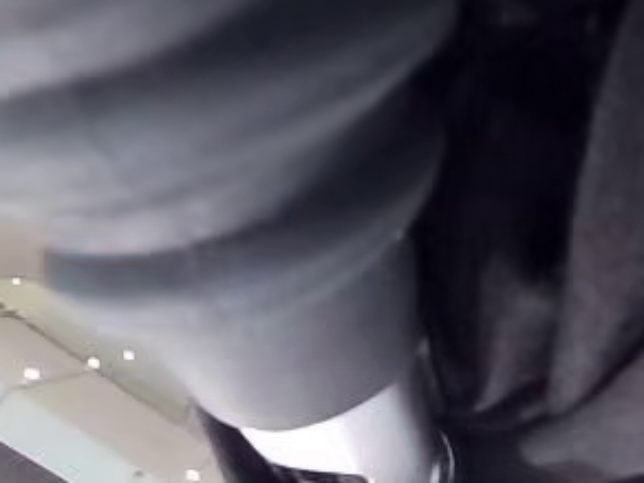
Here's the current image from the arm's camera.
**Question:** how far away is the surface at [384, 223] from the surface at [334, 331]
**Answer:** The Euclidean distance from the surface at [334, 331] to the surface at [384, 223] measures 1.3cm.

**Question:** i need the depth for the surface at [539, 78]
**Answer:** Relative to the camera, the surface at [539, 78] sits at a depth of 6.8cm.

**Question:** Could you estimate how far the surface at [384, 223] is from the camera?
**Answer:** From the viewpoint of this photo, the surface at [384, 223] is 6.2cm away.

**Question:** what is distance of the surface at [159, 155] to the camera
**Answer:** From the viewpoint of this photo, the surface at [159, 155] is 5.6cm away.

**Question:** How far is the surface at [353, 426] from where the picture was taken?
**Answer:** In camera coordinates, the surface at [353, 426] has a depth of 7.6cm.

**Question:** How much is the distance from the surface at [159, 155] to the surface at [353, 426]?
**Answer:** The Euclidean distance from the surface at [159, 155] to the surface at [353, 426] measures 3.8cm.

